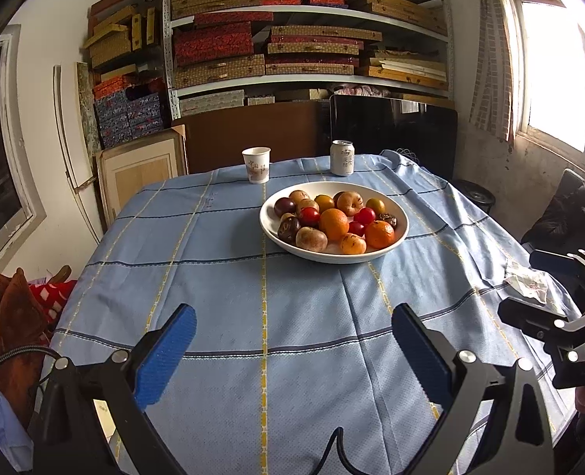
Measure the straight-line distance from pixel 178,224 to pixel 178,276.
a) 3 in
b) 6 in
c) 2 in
b) 6 in
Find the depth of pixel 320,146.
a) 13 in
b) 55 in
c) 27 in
b) 55 in
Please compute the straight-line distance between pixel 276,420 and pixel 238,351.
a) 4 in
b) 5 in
a) 4 in
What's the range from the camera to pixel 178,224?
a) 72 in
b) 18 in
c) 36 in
b) 18 in
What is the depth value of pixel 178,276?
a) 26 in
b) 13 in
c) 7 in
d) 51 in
b) 13 in
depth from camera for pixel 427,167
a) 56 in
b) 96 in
a) 56 in
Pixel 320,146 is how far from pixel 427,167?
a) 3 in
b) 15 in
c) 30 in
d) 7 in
c) 30 in
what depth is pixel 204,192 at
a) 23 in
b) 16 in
a) 23 in
